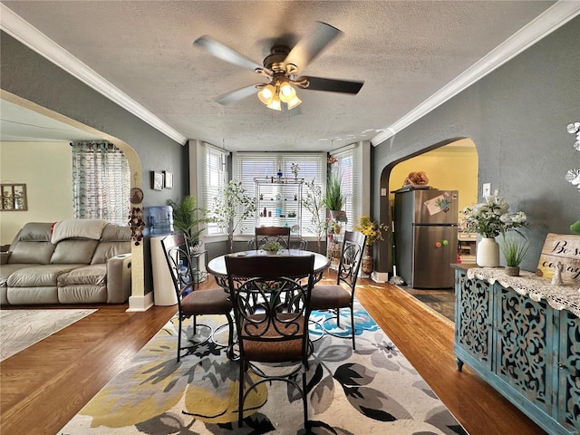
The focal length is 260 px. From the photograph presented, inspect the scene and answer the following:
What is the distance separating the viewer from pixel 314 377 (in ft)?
6.43

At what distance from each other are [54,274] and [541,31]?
211 inches

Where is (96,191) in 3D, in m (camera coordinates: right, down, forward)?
(-3.44, -0.46, 4.60)

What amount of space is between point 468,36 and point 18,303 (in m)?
5.54

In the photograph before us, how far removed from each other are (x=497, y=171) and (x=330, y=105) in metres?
1.80

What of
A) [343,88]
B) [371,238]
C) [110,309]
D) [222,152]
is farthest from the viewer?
[222,152]

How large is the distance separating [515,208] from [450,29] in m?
1.36

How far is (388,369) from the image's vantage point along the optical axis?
2064mm

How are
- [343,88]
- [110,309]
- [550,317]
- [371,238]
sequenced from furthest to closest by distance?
[371,238]
[110,309]
[343,88]
[550,317]

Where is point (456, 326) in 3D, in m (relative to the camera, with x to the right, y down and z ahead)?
(1.35, 0.88, 2.09)

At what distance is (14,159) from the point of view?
461 cm

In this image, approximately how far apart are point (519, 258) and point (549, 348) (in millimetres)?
561

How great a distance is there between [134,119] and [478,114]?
366cm

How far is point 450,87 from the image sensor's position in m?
2.51

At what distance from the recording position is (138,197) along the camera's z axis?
3.20 meters

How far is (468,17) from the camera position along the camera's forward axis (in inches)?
63.9

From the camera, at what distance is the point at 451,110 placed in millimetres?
2617

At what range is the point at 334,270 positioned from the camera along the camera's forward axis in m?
5.04

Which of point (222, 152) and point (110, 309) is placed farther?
point (222, 152)

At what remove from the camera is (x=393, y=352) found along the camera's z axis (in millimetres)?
2297

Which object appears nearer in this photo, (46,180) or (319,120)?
(319,120)

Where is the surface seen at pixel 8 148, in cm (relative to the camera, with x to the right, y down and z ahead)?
(-499, -123, 459)

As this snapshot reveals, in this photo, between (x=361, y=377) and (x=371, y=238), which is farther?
(x=371, y=238)
